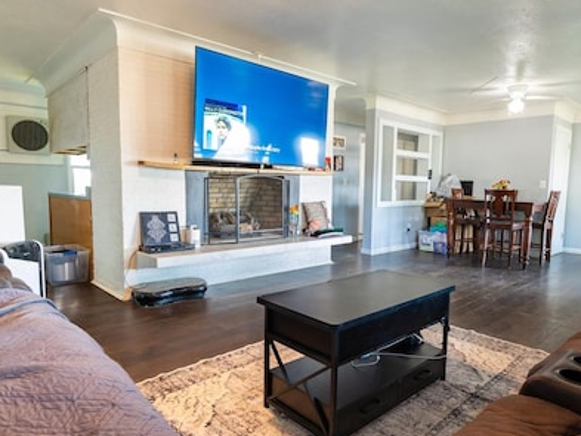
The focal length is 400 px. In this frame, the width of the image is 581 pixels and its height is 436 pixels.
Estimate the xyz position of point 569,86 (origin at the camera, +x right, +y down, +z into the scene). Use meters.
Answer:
(3.70, -1.73, 5.07)

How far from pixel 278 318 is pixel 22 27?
12.1ft

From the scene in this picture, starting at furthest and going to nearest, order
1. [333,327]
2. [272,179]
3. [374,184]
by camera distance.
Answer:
[374,184]
[272,179]
[333,327]

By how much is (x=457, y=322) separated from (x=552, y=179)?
4.41 m

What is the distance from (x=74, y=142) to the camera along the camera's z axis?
4.90 m

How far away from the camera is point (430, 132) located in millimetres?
7237

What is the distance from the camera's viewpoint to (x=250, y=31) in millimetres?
3689

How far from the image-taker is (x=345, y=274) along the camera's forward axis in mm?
4930

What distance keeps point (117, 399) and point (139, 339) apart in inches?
74.5

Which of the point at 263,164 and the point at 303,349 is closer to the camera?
the point at 303,349

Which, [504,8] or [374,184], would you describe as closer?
[504,8]

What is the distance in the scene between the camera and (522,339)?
2.84 meters

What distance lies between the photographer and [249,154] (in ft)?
14.1

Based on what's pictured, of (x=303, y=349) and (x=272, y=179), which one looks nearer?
(x=303, y=349)

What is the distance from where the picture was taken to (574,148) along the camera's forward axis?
264 inches

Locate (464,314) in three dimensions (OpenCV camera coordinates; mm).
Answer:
(1553, 856, 3404)

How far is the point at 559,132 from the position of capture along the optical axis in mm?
6269

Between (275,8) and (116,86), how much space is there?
64.6 inches

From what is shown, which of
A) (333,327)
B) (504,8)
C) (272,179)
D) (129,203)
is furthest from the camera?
(272,179)

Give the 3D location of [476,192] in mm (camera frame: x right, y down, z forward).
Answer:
(3431, -448, 7087)

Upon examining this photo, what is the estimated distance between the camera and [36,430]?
971 mm

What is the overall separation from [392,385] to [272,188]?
10.7 feet

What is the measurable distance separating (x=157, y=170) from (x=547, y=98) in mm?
5574
